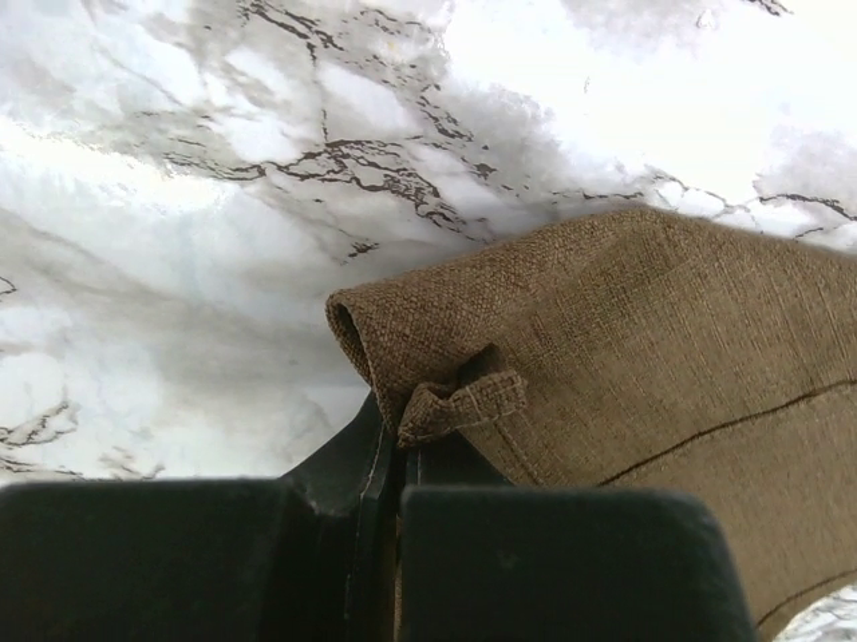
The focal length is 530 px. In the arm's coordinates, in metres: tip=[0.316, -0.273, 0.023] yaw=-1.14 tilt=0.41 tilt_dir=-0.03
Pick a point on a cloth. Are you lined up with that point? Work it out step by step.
Cloth: pixel (640, 348)
Where the gripper would land: (406, 380)
Gap right in the picture ≈ 0.072 m
Gap up in the picture ≈ 0.004 m
Picture right, in the arm's axes = (cos(yaw), sin(yaw)) = (cos(-1.14), sin(-1.14)) = (0.418, -0.909)
Picture up, in the arm's axes = (-sin(yaw), cos(yaw)) = (0.909, 0.418)
Move = gap right × picture right + gap up × picture up = 0.072 × (0.418, -0.909) + 0.004 × (0.909, 0.418) = (0.034, -0.064) m
Goal = tip + move = (0.316, -0.273) + (0.034, -0.064) = (0.350, -0.337) m
Length of the move = √(0.034² + (-0.064)²) = 0.072 m
Lined up (within 0.02 m)? 0.072 ≥ 0.02, so no
